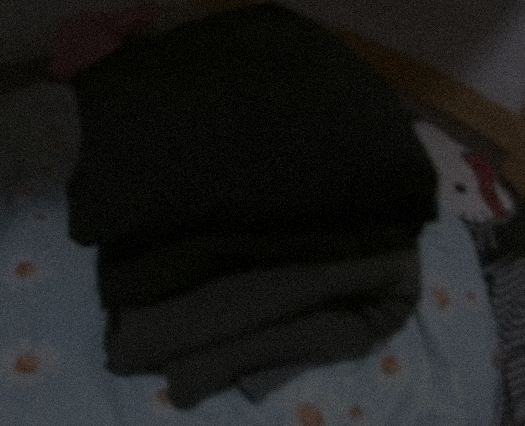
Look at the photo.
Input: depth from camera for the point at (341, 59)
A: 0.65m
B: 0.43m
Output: B
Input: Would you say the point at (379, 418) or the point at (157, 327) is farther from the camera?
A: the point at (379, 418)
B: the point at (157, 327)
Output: A
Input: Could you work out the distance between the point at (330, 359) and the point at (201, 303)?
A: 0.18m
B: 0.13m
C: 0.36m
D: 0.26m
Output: A
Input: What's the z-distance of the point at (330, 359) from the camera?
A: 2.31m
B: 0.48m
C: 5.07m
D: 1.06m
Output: B
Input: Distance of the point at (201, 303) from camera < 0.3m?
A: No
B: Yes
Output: A
